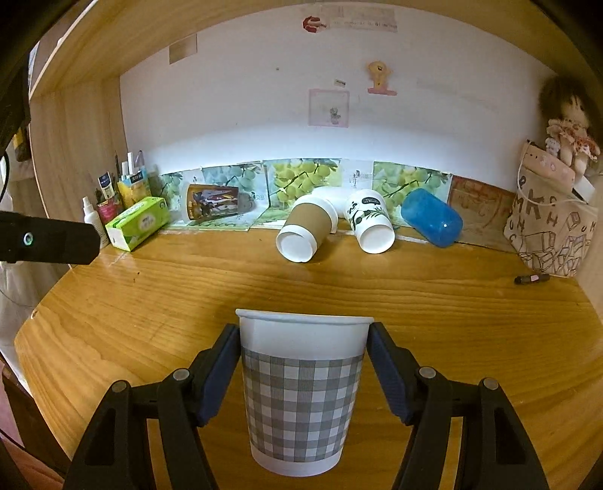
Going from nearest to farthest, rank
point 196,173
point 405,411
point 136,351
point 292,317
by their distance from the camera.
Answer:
point 405,411
point 292,317
point 136,351
point 196,173

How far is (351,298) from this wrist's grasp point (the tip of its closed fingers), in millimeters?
137

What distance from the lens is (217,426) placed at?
14.3cm

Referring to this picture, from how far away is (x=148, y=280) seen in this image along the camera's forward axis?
0.964 feet

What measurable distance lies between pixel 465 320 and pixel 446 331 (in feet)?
0.11

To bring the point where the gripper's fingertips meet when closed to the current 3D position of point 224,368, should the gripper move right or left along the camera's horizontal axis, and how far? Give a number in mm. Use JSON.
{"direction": "left", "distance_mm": 35}

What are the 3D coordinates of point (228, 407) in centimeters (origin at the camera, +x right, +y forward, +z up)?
(-6.3, 15.8, -11.6)

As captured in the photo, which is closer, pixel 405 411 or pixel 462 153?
pixel 405 411

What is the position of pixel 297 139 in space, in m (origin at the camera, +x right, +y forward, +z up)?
(-0.013, 0.384, 0.232)

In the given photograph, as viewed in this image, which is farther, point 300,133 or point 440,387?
point 300,133

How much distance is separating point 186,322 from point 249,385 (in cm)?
17.6

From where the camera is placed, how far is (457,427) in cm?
12.4

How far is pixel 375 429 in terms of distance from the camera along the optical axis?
140 mm

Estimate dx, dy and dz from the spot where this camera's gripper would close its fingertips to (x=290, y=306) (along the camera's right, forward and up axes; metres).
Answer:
(-0.016, 0.121, -0.007)

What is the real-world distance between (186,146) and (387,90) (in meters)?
0.43

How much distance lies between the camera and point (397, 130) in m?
0.33

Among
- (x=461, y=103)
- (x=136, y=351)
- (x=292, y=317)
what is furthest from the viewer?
(x=461, y=103)

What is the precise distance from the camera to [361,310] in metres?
0.24

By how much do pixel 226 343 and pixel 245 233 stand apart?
315mm

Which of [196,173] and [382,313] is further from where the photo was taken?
[196,173]

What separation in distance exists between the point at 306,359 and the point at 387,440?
0.12 m

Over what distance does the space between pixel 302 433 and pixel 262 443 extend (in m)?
0.03

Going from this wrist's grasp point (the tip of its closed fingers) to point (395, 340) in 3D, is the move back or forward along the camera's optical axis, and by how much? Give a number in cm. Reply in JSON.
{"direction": "forward", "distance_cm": 7.8}

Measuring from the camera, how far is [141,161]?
449 mm

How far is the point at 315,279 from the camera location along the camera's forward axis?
284 millimetres

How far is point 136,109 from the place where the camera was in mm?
372

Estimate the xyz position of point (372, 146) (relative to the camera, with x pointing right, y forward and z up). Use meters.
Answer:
(0.119, 0.362, 0.211)
